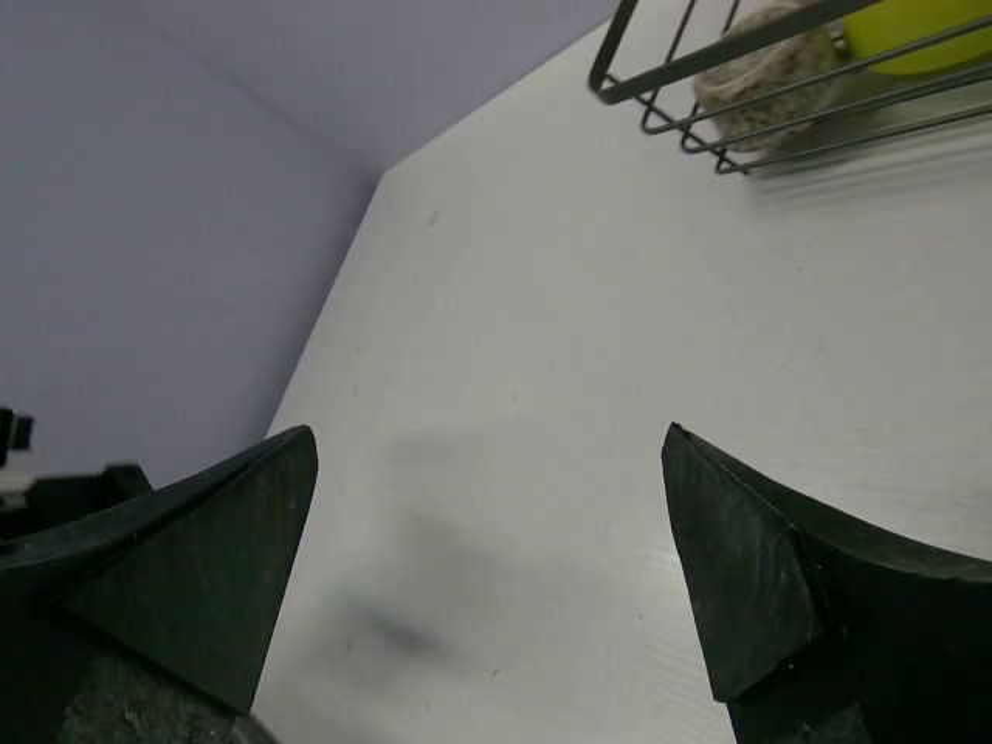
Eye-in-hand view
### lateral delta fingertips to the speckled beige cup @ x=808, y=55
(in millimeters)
149 to the right

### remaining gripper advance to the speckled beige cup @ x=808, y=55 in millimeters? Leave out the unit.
224

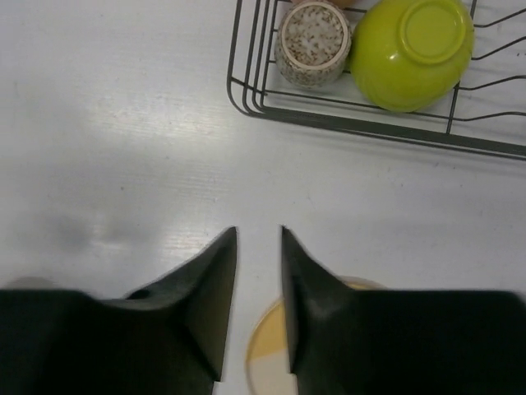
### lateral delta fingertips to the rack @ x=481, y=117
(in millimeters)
230 to the right

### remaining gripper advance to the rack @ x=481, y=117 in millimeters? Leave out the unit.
205

